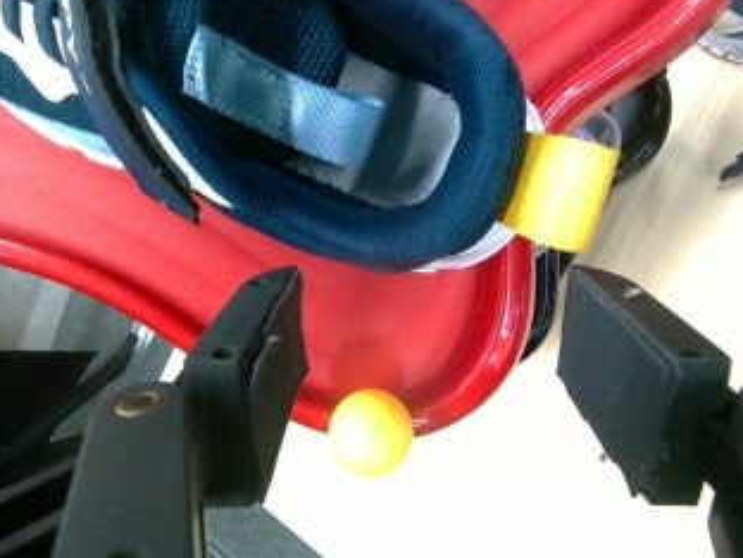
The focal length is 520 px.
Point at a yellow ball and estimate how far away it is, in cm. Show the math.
Pixel: (370, 432)
Endpoints: (371, 389), (371, 475)
Apparent size = 475 - 389 = 86 px
Physical size ~ 2.9 cm
Distance from the camera = focal length * physical size / apparent size = 520 * 2.9 / 86 = 17.5 cm
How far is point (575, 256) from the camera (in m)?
0.487
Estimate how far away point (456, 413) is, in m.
0.205
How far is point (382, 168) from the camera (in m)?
0.166
